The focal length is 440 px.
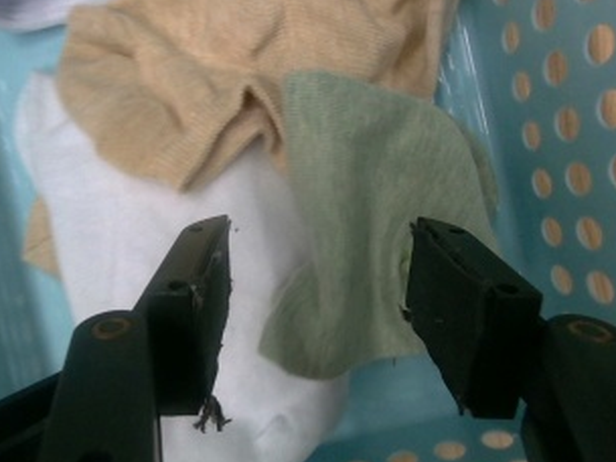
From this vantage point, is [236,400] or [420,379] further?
[420,379]

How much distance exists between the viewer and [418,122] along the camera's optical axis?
0.125 m

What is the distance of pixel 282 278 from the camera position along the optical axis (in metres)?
0.138

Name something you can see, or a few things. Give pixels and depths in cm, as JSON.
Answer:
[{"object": "white sock", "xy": [122, 242], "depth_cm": 12.9}, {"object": "green sock", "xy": [375, 203], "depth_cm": 12.3}, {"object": "basket wall", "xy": [600, 142], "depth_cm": 11.3}]

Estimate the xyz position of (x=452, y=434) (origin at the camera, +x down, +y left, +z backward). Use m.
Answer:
(0.069, -0.049, -0.152)

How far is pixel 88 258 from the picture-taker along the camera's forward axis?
130mm

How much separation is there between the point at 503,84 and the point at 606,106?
41mm

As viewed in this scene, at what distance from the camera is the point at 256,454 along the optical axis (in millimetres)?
137

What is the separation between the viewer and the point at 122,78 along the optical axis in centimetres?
13.5

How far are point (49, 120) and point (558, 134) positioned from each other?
0.153 m

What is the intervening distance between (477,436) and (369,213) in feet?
0.285

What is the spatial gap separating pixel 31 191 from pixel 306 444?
0.423ft

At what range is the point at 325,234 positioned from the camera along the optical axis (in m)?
0.108

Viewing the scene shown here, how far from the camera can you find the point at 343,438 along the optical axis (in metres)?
0.157

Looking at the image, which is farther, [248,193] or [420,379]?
[420,379]

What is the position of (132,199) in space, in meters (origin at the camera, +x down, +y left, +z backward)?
(-0.010, 0.053, -0.130)

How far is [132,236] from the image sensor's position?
0.424ft
